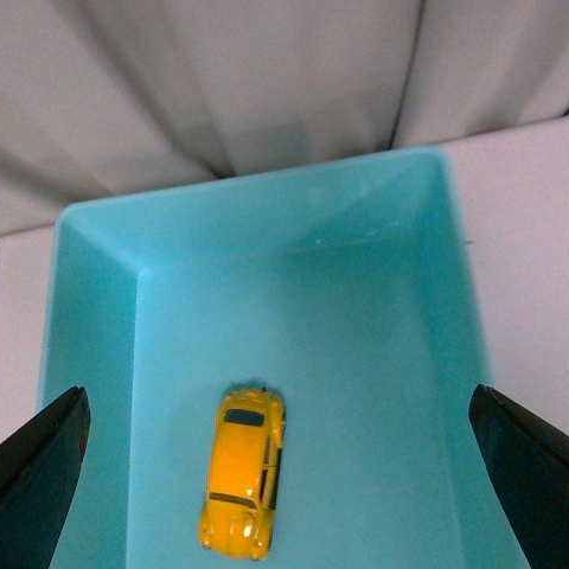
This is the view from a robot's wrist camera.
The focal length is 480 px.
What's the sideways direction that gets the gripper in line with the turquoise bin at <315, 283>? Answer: right
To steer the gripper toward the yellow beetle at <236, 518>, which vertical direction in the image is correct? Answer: down
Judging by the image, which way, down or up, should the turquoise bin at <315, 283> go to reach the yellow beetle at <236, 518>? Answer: down
